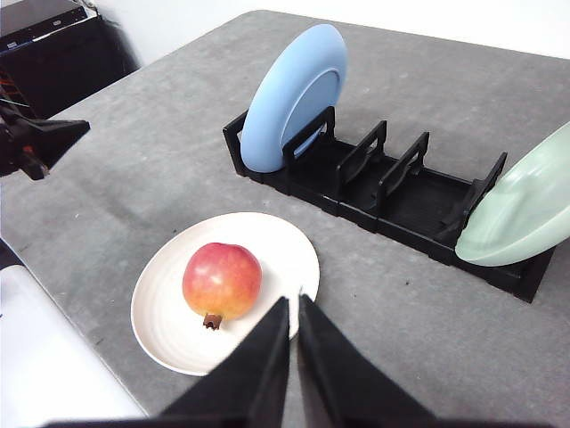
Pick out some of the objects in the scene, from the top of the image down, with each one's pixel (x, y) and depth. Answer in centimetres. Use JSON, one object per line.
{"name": "black box", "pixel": [46, 76], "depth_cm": 146.0}
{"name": "blue plate", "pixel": [308, 78], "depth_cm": 44.3}
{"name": "black dish rack", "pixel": [414, 205], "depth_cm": 48.8}
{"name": "light green plate", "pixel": [526, 213], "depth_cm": 40.6}
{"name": "white plate", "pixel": [162, 323], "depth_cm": 42.2}

